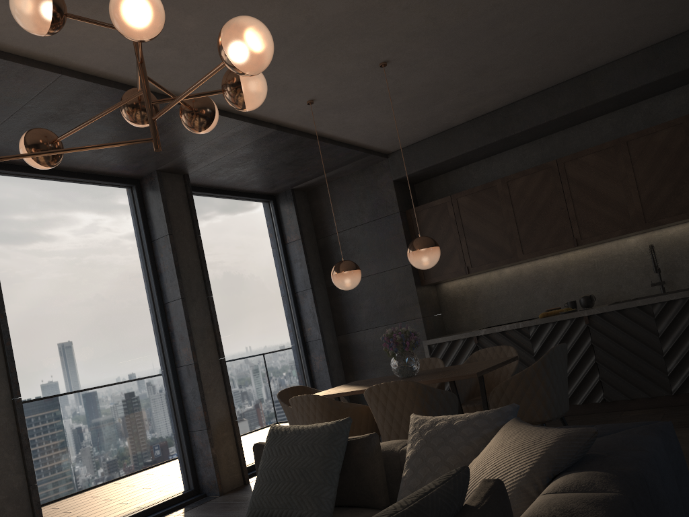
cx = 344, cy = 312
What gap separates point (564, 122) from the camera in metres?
5.72

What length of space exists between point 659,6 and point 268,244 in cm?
435

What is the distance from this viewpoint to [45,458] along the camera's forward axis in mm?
4434

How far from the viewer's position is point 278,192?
23.2 ft

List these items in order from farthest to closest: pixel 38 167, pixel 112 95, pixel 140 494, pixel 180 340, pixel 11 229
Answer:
pixel 180 340 → pixel 140 494 → pixel 11 229 → pixel 112 95 → pixel 38 167

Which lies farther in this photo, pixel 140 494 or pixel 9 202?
pixel 140 494

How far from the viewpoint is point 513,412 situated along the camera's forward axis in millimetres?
2448

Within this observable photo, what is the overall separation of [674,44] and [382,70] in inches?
101

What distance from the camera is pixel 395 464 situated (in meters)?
2.75

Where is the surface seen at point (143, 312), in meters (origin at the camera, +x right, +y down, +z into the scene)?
(-1.82, -0.01, 5.38)

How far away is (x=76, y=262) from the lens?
4944mm

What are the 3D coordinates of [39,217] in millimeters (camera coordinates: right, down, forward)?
(-2445, -763, 4761)

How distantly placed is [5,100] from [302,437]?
2818 mm

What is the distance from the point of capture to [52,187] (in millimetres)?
4901

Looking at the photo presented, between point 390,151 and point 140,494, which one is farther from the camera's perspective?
point 390,151

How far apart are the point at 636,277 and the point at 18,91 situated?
532 centimetres

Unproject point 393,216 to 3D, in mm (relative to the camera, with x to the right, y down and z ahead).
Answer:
(543, -1075, 6614)

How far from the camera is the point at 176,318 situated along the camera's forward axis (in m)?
5.43

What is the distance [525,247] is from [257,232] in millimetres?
2952

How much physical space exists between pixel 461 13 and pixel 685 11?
199 cm

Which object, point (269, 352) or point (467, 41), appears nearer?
point (467, 41)

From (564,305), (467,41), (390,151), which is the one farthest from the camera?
(390,151)

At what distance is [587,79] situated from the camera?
5.37m
